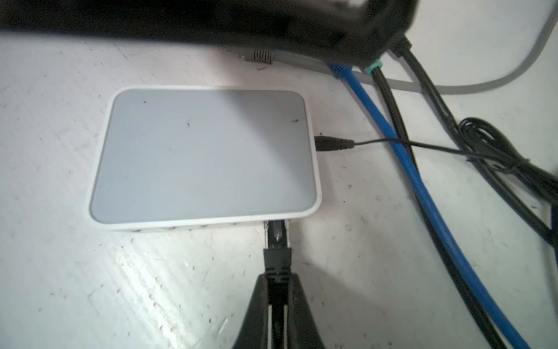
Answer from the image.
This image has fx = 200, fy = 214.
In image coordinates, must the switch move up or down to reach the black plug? down
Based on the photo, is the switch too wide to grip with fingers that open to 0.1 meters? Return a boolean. false
